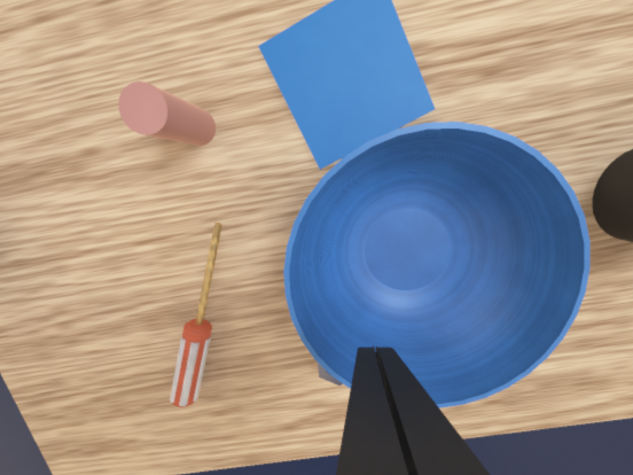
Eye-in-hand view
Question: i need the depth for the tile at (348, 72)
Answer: 18.7 centimetres

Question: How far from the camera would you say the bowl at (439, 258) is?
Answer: 20.6 centimetres

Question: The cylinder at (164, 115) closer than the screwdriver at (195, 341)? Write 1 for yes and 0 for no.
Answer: 1

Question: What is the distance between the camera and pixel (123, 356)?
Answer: 25.8 centimetres

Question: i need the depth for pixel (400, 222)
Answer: 20.3 centimetres

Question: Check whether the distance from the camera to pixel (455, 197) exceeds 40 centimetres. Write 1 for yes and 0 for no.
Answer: 0

